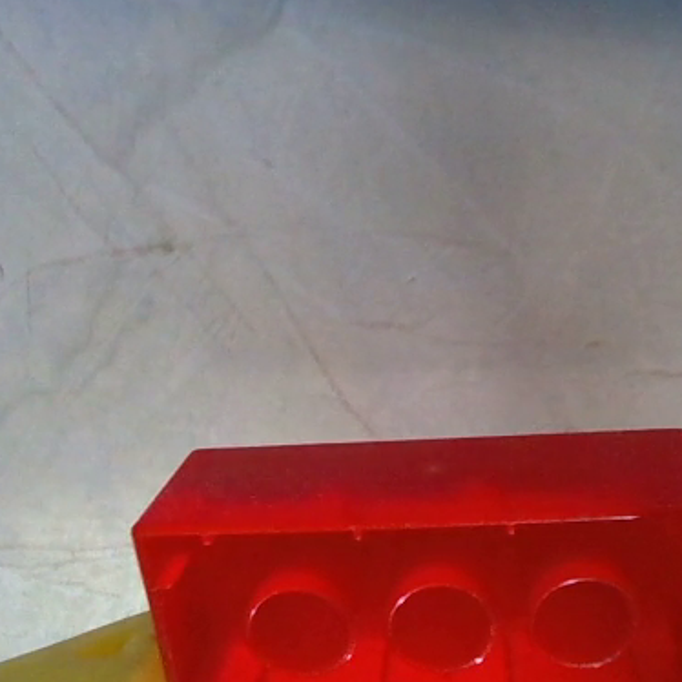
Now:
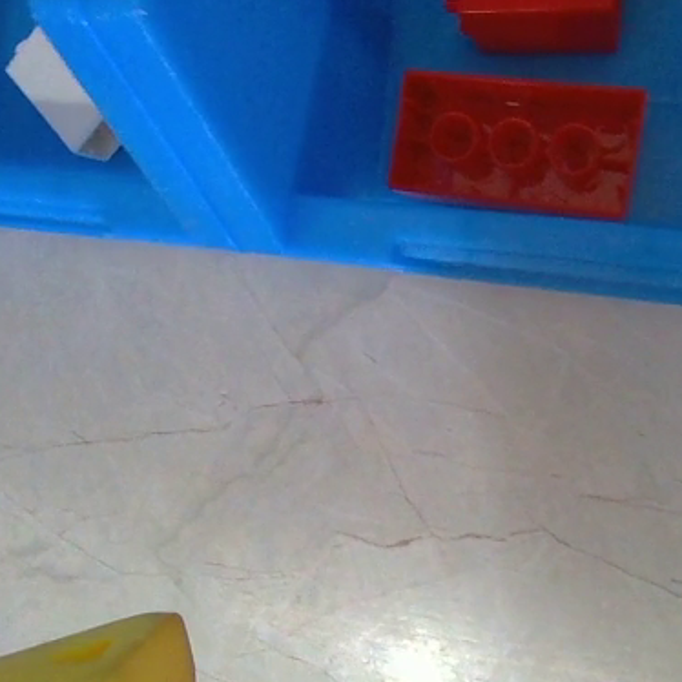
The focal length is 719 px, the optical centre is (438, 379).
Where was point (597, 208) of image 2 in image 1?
out of view
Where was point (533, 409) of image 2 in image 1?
[559, 235]
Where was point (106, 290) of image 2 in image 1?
out of view
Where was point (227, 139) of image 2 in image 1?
out of view
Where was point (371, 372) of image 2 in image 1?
[263, 186]
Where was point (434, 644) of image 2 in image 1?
hidden
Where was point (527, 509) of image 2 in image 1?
[549, 402]
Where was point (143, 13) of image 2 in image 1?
out of view
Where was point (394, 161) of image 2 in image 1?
out of view
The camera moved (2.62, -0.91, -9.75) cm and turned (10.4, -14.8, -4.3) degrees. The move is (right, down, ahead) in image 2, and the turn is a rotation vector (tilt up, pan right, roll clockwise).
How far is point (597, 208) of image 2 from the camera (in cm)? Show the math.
Same point in image 1: out of view, so can't triangulate
Estimated depth ≈ 18.2 cm
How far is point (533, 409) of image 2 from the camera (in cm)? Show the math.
Same point in image 1: (559, 235)
Lens distortion: small
With the camera's turn undone = (559, 235) rotated by (-10.4, 14.8, 4.3) degrees = (766, 379)
Shift in x = 766 - 533 = 233 px
Pixels from centre = 766 - 438 = 328 px
Depth = (focal length × move right - pixels from centre × move ahead) / shift = (719 × 2.62 - 328 × (-9.75)) / 233 = (1883.78 - (-3198)) / 233 = 5081.78 / 233 = 21.8 cm
